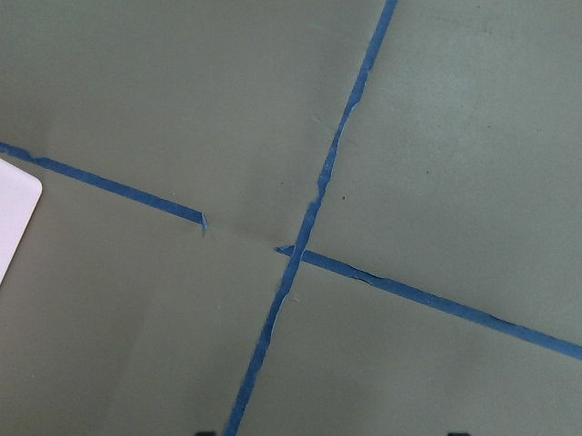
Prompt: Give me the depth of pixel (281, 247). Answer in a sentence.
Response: Pixel (281, 247) appears at a camera distance of 35.9 cm.

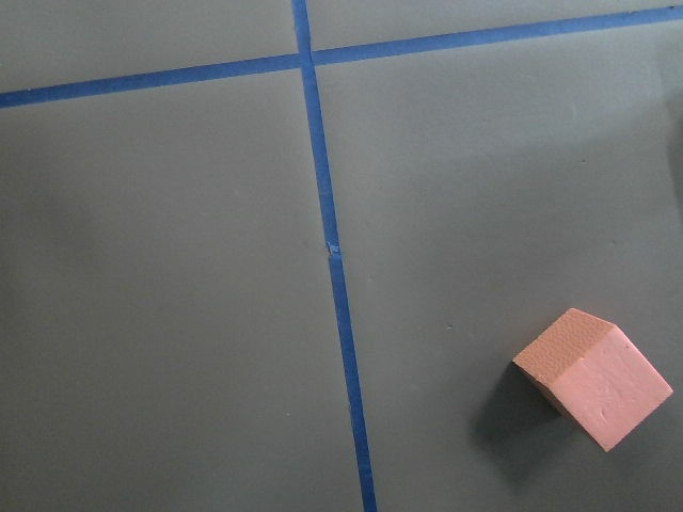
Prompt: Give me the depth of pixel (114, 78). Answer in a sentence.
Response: Pixel (114, 78) appears at a camera distance of 33.5 cm.

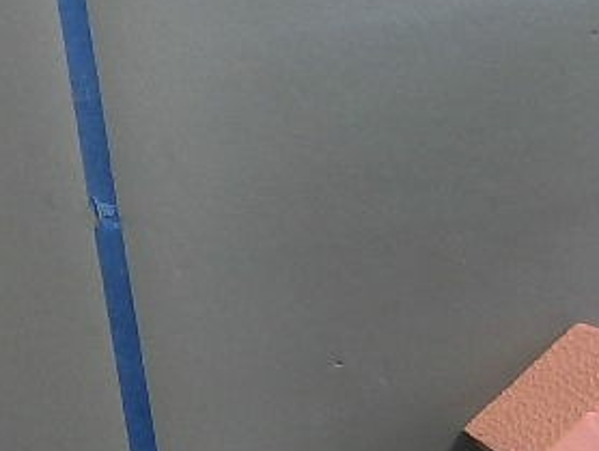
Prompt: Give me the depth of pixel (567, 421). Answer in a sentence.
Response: Pixel (567, 421) appears at a camera distance of 33.4 cm.

